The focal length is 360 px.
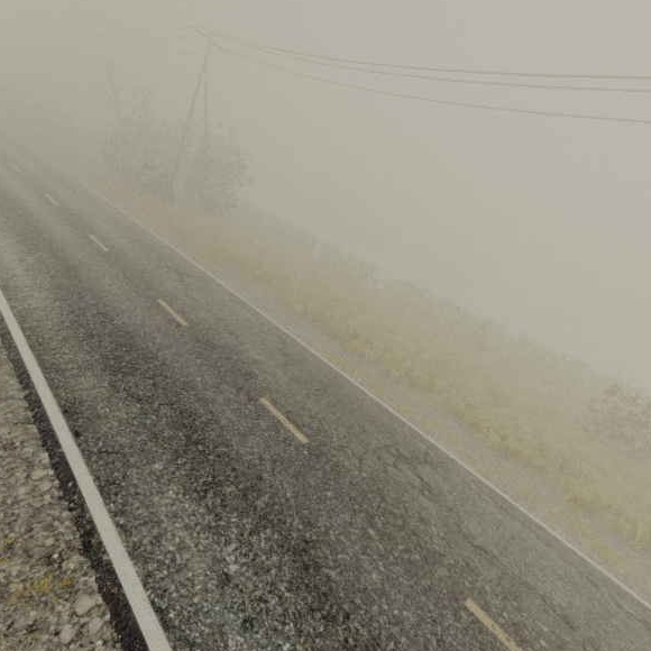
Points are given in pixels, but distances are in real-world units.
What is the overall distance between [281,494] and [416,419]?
578 centimetres

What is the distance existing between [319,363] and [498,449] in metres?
5.70

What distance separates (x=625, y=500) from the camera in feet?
33.9

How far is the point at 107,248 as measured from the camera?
1301 centimetres

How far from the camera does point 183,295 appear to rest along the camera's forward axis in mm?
11632

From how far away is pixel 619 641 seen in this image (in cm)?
559

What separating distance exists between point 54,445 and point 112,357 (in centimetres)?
251

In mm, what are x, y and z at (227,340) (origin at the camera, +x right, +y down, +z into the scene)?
(-2737, 424, 9854)

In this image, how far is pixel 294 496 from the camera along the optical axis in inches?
226

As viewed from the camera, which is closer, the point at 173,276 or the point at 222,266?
the point at 173,276

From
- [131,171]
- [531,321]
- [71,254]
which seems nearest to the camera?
[71,254]

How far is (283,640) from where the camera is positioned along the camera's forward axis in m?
3.89

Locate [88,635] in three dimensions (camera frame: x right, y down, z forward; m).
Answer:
(-2.38, 3.11, 3.44)

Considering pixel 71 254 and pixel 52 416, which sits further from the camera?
pixel 71 254

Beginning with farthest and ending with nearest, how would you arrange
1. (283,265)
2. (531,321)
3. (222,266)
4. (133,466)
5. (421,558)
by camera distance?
(531,321) > (283,265) > (222,266) > (421,558) > (133,466)

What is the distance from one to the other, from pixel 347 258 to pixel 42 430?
883 inches

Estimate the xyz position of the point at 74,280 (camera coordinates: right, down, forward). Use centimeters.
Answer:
(-706, -127, 986)

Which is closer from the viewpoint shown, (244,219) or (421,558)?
(421,558)

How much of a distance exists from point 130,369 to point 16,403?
1906 millimetres

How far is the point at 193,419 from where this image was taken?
6520 millimetres

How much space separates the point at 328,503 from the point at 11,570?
13.4ft

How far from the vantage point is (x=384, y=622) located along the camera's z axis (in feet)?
14.6
